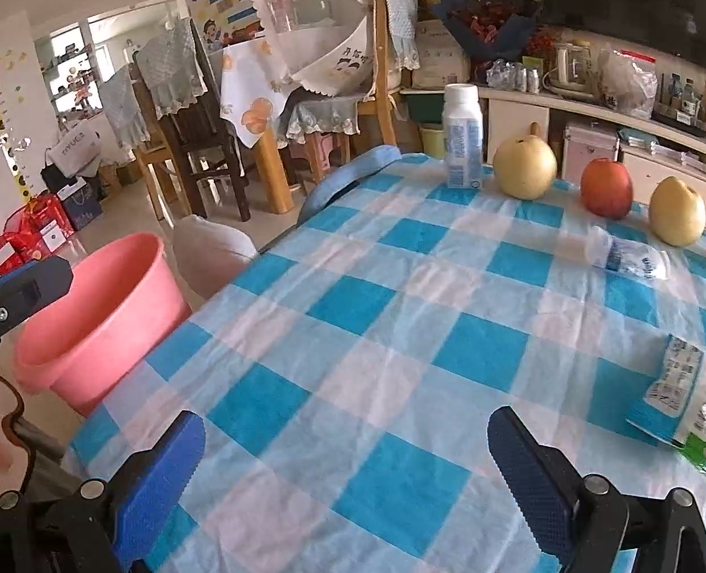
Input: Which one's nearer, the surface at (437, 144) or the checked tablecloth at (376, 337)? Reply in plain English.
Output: The checked tablecloth at (376, 337) is in front.
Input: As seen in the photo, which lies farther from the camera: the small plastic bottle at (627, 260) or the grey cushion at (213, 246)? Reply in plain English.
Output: The more distant is the grey cushion.
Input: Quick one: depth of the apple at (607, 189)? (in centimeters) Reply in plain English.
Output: I'd estimate 32 centimeters.
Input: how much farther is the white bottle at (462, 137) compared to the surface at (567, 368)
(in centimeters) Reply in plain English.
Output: 18 centimeters behind.
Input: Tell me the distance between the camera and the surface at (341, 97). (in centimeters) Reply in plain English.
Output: It's 131 centimeters away.
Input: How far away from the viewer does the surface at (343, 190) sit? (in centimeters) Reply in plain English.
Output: The surface at (343, 190) sits about 48 centimeters away.
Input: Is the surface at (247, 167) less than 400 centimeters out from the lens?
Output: yep
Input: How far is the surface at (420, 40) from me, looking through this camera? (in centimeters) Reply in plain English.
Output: Around 128 centimeters.
